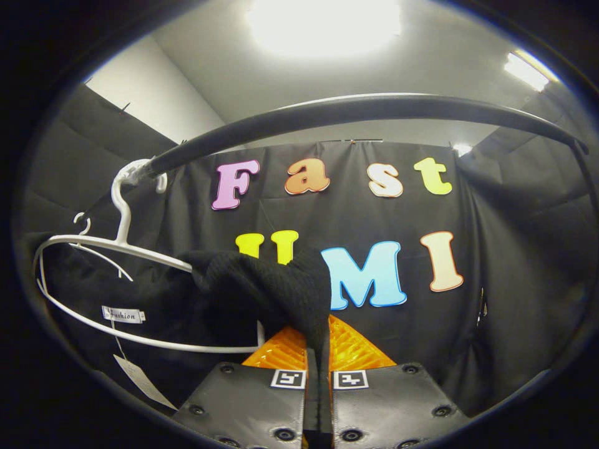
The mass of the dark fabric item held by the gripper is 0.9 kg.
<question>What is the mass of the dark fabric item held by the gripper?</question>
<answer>The stated mass of the dark fabric item is 0.9 kg.</answer>
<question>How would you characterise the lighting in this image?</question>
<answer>The scene is lit by bright overhead lights, the largest of which appears overexposed.</answer>
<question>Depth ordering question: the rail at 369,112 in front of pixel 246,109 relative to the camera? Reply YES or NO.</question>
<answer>YES</answer>
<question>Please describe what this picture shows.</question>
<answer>A fisheye view shows a gripper holding dark fabric beside a white hanger on a curved-looking rail, with colourful letters on a black curtain behind.</answer>
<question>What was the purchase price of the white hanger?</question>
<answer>That cannot be determined from the photo.</answer>
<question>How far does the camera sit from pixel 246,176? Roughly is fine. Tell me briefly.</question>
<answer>The camera is separated from pixel 246,176 by 1.10m.</answer>
